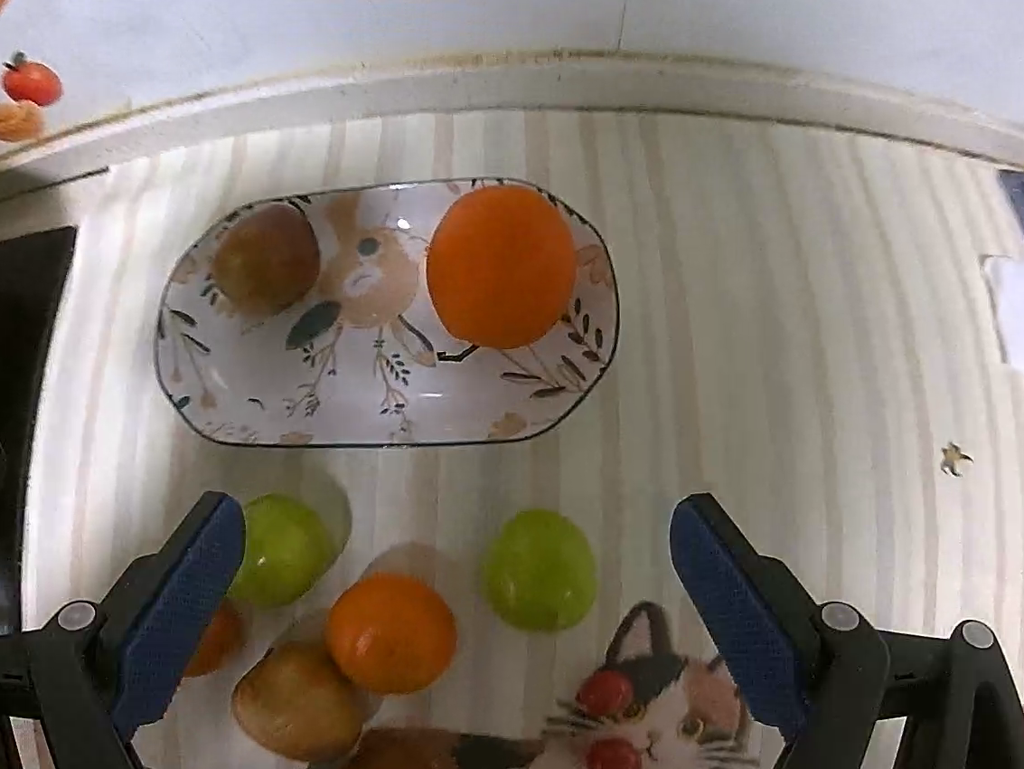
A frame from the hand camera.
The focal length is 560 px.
Reading the picture as a north-up map, is the brown fruit at (295, 702) further north than the large orange at (502, 249)?
Answer: no
A horizontal scan of the image sees the brown fruit at (295, 702) before the large orange at (502, 249). At which edge, left or right, does the scan finish?
Answer: right
Imagine showing someone this image flipped left-to-right; which object would they see farther left, the large orange at (502, 249) or the brown fruit at (295, 702)?
Answer: the large orange
